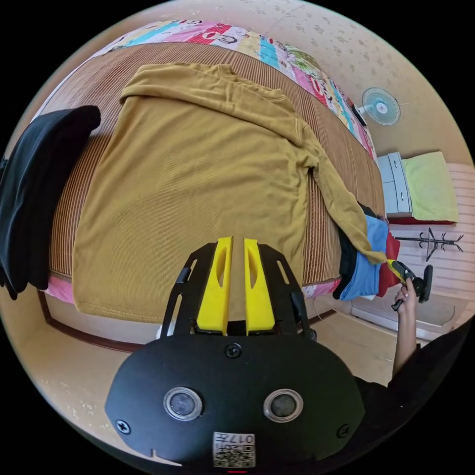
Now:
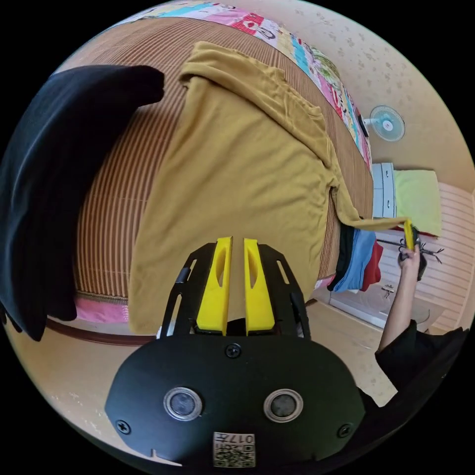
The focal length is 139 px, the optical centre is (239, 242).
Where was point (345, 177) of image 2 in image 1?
[334, 161]
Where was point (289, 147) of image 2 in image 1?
[230, 128]
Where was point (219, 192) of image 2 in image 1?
[136, 182]
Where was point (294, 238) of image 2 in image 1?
[245, 226]
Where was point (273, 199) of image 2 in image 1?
[203, 180]
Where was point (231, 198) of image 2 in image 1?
[148, 185]
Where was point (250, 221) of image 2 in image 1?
[169, 206]
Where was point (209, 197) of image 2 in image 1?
[127, 187]
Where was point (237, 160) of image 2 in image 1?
[158, 150]
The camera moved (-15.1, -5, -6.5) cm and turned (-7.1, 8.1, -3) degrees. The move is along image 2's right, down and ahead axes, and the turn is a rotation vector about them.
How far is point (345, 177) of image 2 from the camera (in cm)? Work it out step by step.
Match in image 1: (334, 161)
Lens distortion: too large to triangulate
Estimated depth ≈ 48.1 cm
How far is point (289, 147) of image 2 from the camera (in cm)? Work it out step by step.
Match in image 1: (230, 128)
Lens distortion: too large to triangulate
Estimated depth ≈ 26.6 cm
